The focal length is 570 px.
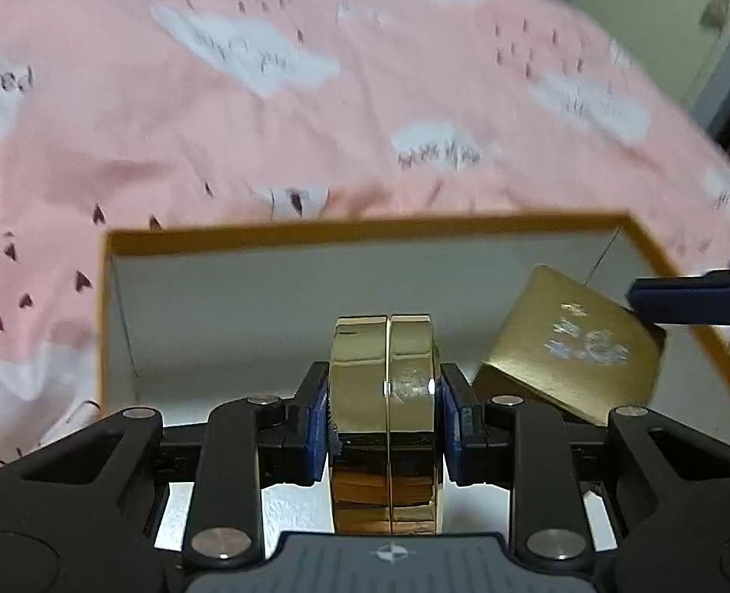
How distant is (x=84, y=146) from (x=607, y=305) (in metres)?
0.399

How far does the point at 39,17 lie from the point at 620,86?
0.893 m

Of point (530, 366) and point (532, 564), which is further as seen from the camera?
point (530, 366)

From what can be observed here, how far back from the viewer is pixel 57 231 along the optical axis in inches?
14.83

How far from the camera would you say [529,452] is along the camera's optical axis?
0.286ft

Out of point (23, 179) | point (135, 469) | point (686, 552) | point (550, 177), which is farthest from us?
point (550, 177)

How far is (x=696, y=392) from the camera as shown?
0.926 feet

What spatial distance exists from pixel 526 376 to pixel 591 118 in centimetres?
74.9

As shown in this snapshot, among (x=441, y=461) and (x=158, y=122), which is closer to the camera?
(x=441, y=461)

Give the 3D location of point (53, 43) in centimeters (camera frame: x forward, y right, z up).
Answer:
(43.7, -29.5, 22.7)

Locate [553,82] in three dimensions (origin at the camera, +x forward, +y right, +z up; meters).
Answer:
(0.842, 0.305, 0.343)

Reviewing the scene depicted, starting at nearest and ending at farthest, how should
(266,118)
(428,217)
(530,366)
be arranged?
(530,366) → (428,217) → (266,118)

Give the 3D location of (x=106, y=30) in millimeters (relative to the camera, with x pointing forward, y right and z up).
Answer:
(465, -252, 248)

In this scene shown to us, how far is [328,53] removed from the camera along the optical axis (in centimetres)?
69.5

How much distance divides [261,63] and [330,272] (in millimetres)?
439

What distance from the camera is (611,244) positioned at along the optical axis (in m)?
0.341

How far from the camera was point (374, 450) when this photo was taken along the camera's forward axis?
0.422 feet

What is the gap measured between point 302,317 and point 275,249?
0.054 metres

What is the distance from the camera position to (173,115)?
47.4cm

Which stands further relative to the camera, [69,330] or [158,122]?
[158,122]

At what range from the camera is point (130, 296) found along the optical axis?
0.261 metres

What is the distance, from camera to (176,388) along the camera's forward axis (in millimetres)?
307

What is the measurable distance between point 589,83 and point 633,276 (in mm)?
672
